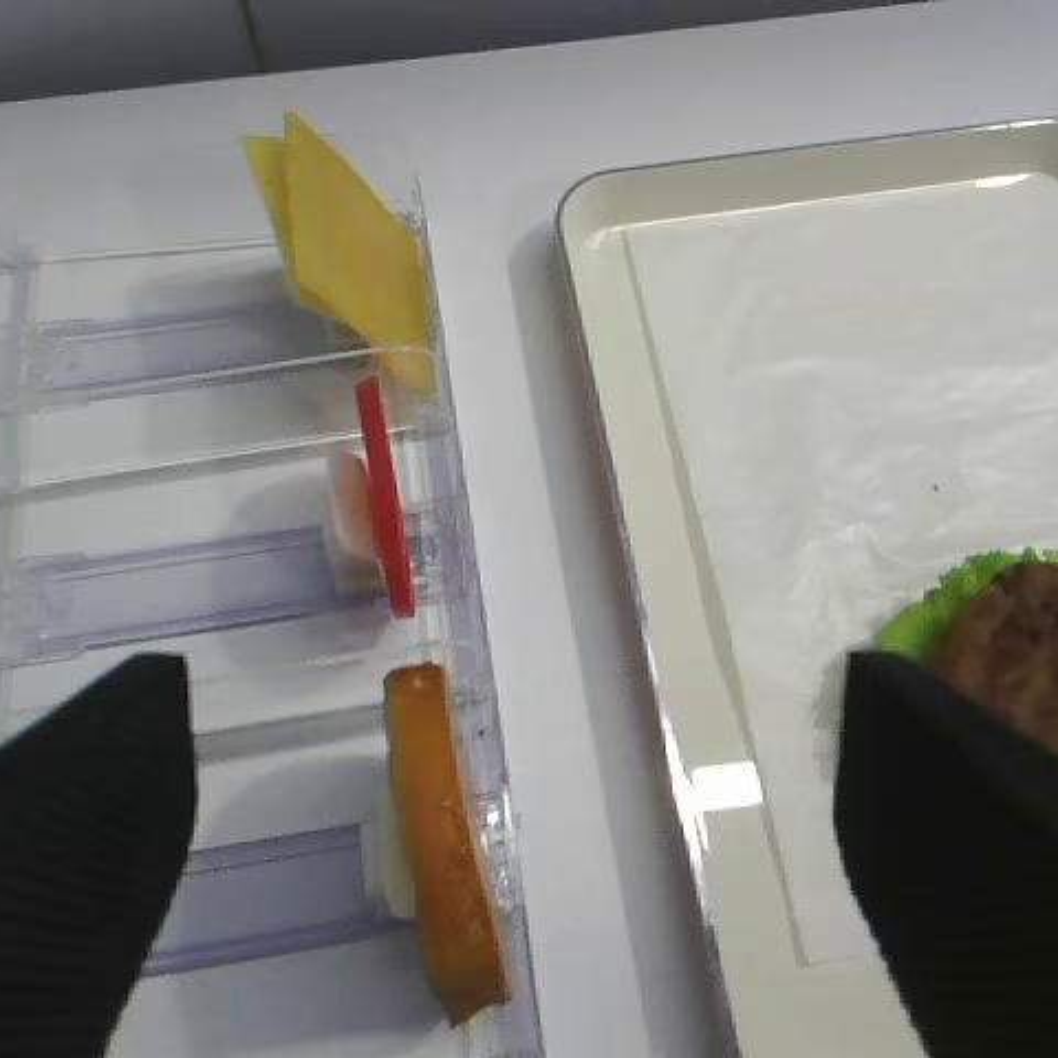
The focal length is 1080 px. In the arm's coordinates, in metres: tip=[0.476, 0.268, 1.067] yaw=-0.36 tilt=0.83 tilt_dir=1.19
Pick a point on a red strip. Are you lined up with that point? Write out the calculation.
Red strip: at (386, 512)
Where the gripper would land if lowered straight down: (499, 884)
Offset right in the picture ≈ -0.036 m
Offset up in the picture ≈ 0.118 m
Picture right, in the arm's axes = (cos(yaw), sin(yaw)) = (cos(-0.36), sin(-0.36)) = (0.936, -0.352)
Picture up, in the arm's axes = (-sin(yaw), cos(yaw)) = (0.352, 0.936)
Move = offset right × picture right + offset up × picture up = -0.036 × (0.936, -0.352) + 0.118 × (0.352, 0.936) = (0.008, 0.123) m
New position = tip + move = (0.476, 0.268) + (0.008, 0.123) = (0.484, 0.391) m
Distance to move = √(0.008² + 0.123²) = 0.123 m
Lined up (within 0.02 m)? 0.123 ≥ 0.02, so no
